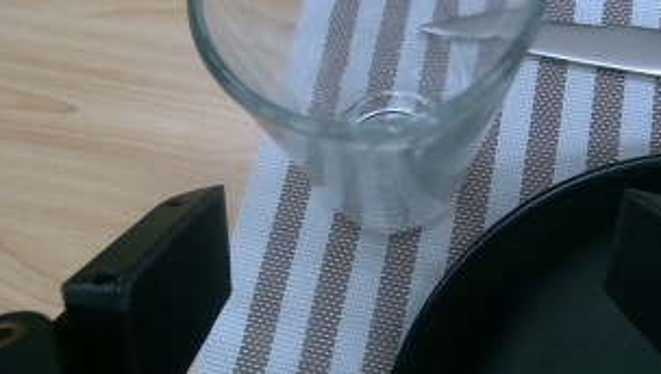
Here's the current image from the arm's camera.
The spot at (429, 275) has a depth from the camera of 17.2 cm.
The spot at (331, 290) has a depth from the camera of 17.7 cm.
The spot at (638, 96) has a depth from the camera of 17.7 cm.
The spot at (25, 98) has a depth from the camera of 22.6 cm.
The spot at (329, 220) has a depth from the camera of 18.4 cm.
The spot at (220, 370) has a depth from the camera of 17.6 cm.
